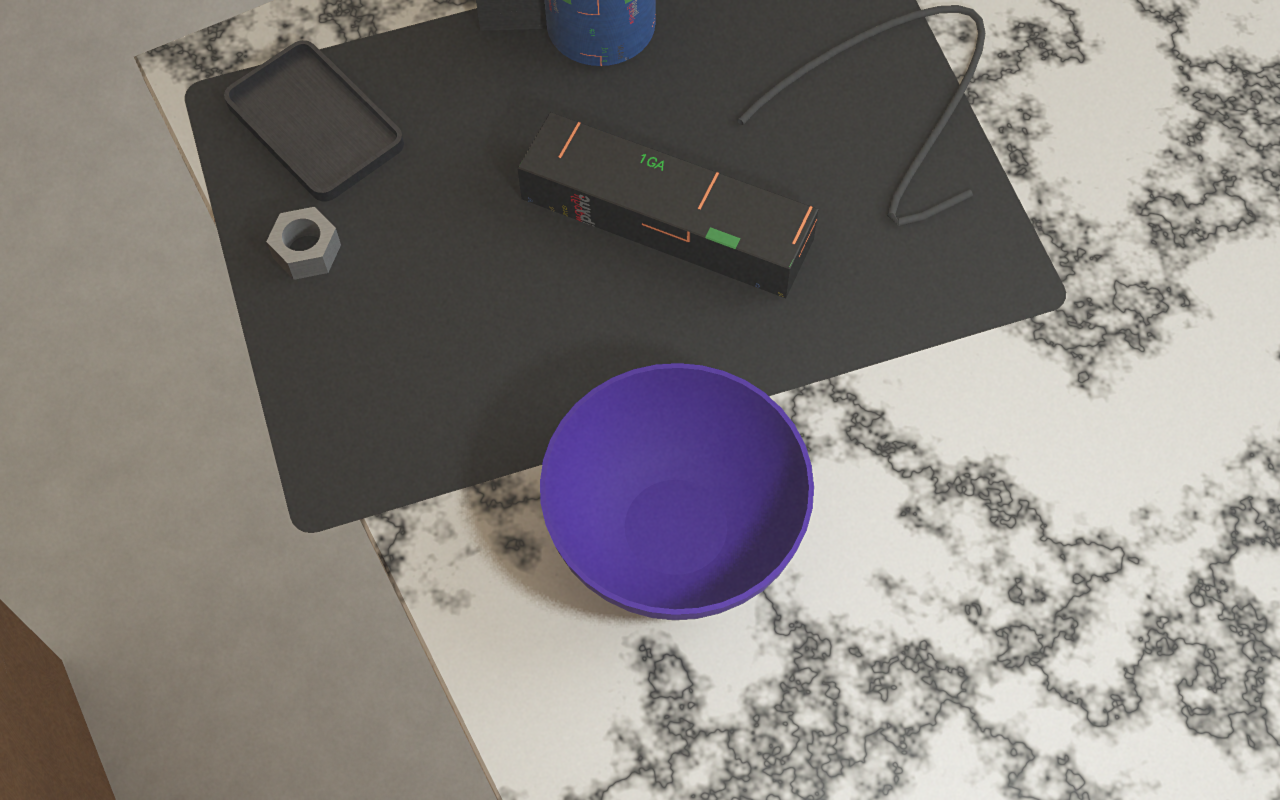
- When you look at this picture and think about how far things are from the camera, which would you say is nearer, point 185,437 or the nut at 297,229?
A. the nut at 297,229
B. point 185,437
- A. the nut at 297,229
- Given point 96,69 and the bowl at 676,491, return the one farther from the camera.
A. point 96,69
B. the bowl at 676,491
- A. point 96,69
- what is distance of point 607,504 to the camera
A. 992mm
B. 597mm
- A. 992mm
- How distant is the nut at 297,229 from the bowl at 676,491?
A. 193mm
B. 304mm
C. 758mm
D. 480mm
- B. 304mm
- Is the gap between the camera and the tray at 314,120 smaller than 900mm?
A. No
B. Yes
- A. No
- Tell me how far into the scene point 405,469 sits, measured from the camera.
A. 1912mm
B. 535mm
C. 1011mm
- C. 1011mm
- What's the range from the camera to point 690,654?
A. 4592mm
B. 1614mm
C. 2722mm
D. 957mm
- D. 957mm
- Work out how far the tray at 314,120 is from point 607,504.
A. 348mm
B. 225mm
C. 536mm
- A. 348mm
